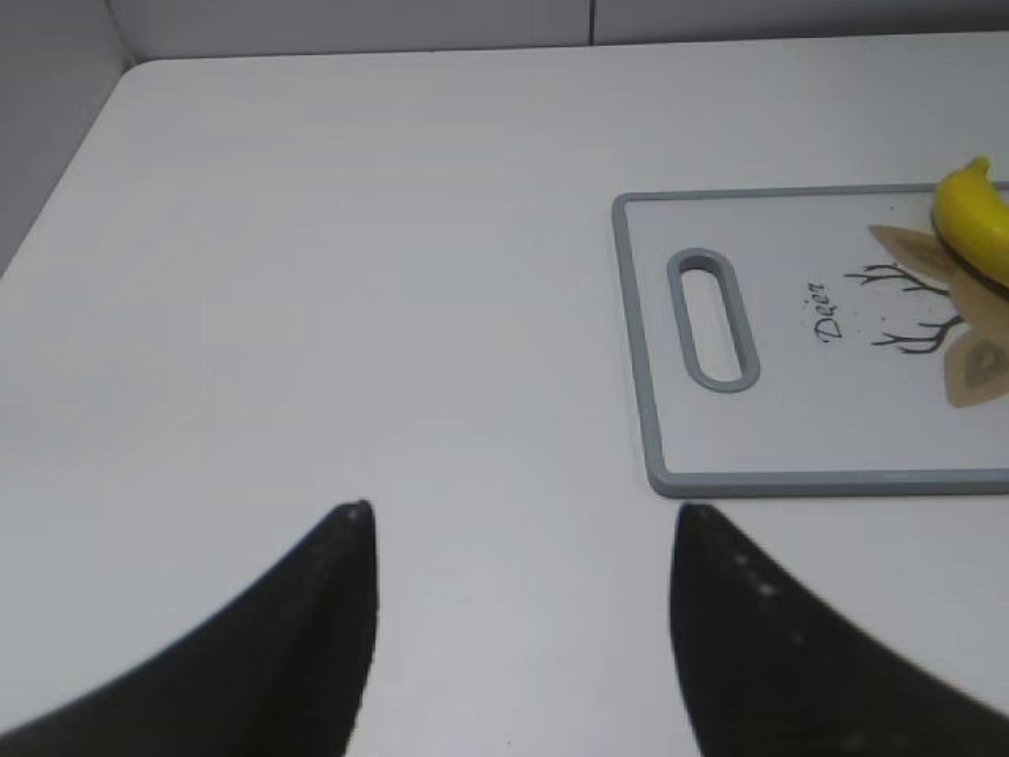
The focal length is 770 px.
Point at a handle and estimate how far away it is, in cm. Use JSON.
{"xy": [696, 259], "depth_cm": 47.5}
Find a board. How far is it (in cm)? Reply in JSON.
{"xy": [863, 343], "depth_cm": 42.7}
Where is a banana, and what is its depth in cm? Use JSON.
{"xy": [968, 208], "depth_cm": 45.4}
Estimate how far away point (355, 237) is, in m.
0.506
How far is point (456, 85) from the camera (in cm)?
61.9
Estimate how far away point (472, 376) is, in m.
0.428
